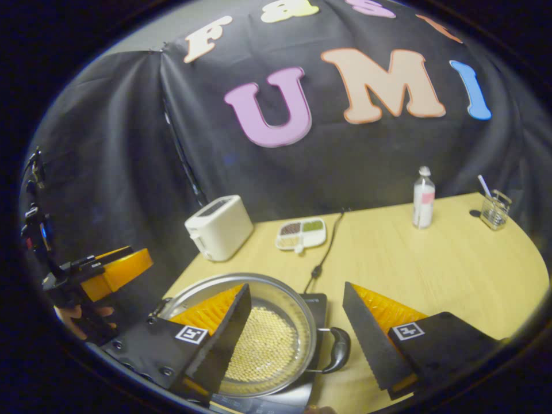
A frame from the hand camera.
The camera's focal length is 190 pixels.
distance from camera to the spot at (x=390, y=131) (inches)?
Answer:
18.0 in
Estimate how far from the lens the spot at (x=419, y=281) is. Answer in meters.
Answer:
0.263 m
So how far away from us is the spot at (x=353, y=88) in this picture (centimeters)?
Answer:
42.0 cm
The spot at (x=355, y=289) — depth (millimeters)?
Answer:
117 mm
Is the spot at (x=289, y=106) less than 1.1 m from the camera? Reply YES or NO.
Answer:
YES
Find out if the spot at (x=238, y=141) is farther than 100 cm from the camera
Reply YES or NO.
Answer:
NO
